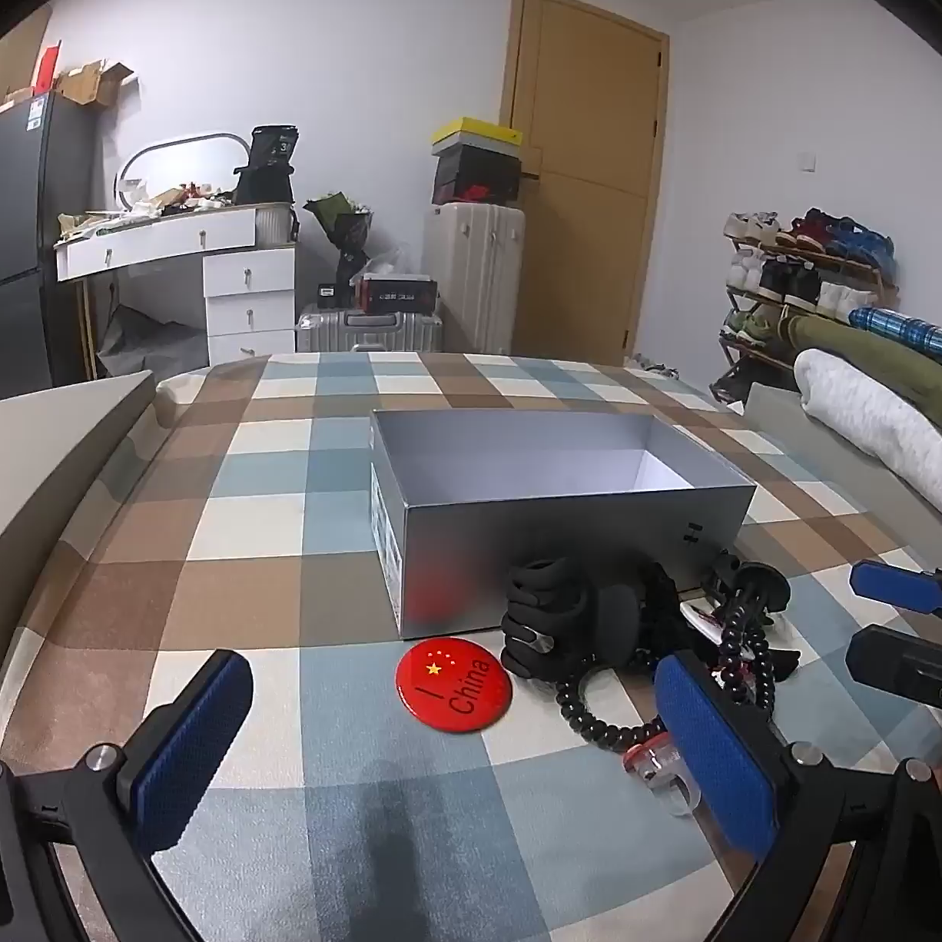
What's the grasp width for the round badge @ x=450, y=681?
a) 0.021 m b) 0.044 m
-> b
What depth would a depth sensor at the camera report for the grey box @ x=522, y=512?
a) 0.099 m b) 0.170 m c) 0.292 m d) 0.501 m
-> b
